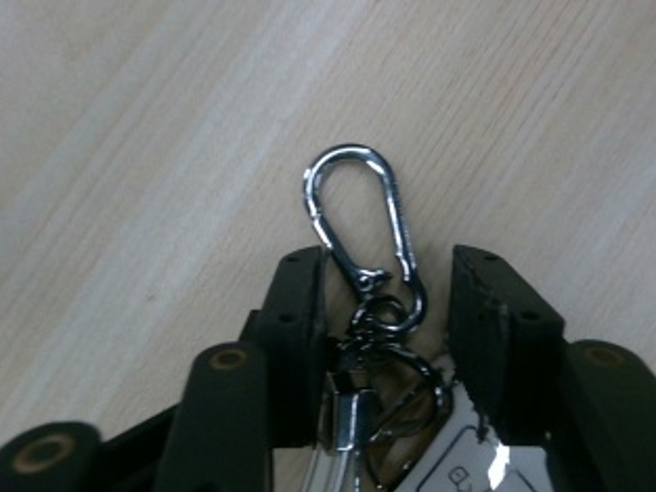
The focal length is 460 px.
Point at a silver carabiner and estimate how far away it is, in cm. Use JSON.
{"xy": [365, 279], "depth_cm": 10.6}
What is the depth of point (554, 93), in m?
0.11
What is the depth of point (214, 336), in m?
0.11
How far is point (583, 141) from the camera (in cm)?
11.1
